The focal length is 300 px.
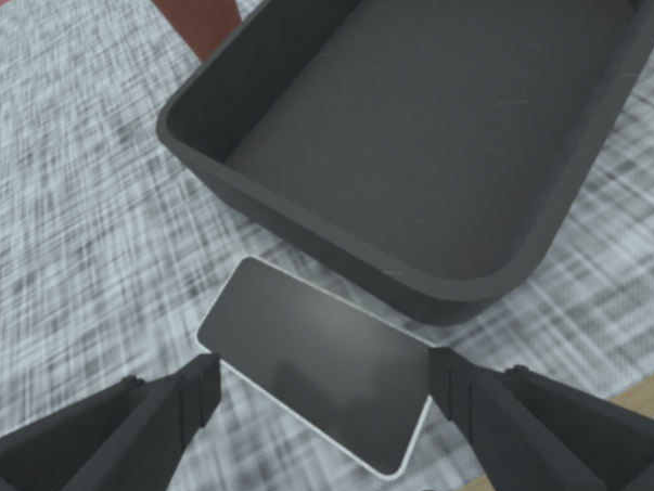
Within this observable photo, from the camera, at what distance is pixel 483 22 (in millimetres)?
244

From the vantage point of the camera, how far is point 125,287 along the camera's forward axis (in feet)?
0.74

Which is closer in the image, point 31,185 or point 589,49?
point 589,49

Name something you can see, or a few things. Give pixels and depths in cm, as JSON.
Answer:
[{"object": "phone", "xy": [323, 361], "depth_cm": 16.4}, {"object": "bin", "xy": [415, 125], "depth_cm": 21.9}, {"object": "cup", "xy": [196, 12], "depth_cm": 24.8}]

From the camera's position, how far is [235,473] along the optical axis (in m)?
0.16

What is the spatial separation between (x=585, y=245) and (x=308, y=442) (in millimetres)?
185

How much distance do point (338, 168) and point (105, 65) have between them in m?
0.37

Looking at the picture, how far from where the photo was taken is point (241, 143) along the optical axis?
253 mm

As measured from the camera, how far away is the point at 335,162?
22.2 centimetres

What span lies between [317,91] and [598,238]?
0.735 ft

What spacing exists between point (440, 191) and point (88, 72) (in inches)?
18.22

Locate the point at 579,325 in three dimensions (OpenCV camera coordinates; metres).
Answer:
(0.127, 0.040, 0.152)

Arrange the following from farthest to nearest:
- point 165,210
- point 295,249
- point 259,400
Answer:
1. point 165,210
2. point 295,249
3. point 259,400

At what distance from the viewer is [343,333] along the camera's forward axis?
6.61 inches

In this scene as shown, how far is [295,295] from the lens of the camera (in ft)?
0.60

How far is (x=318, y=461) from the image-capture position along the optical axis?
154 millimetres

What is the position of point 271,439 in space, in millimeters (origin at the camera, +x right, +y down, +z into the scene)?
(-31, 106, 163)

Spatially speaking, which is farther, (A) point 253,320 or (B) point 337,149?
(B) point 337,149
